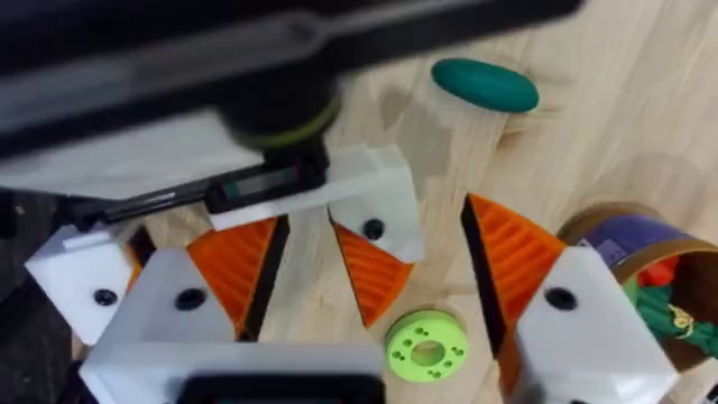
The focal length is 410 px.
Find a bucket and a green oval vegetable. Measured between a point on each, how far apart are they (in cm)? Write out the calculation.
Bucket: pixel (651, 258), depth: about 31.4 cm
Green oval vegetable: pixel (485, 83), depth: about 31.6 cm
Difference in the image plane: about 18.5 cm
Depth difference = 31.6 - 31.4 = 0.2 cm
Total distance = sqrt(difference in the image plane^2 + depth difference^2) = sqrt(18.5^2 + 0.2^2) = 18.5 cm
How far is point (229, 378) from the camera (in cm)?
8.9
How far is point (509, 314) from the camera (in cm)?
12.0
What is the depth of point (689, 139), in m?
0.383
